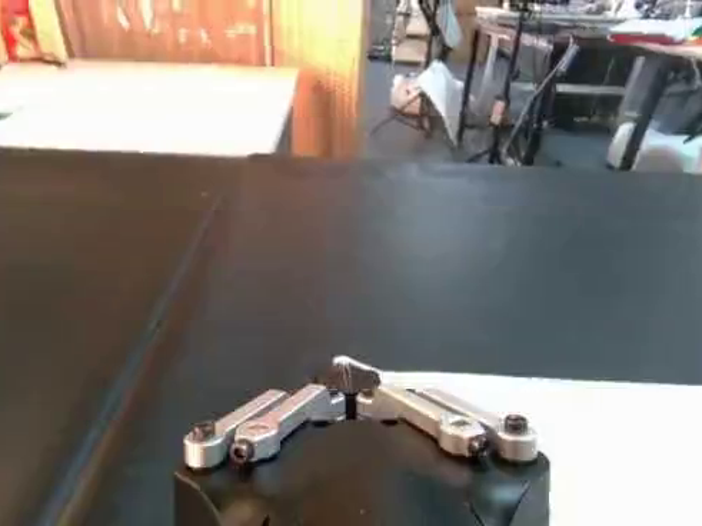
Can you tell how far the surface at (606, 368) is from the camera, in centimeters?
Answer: ~27.8 cm
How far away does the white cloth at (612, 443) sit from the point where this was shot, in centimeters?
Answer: ~22.4 cm
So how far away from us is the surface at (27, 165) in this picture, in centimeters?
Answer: ~48.1 cm
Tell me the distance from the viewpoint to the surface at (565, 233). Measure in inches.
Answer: ~16.2 in
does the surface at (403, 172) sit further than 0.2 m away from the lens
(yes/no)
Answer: yes
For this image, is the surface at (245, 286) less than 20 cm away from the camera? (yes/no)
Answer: no
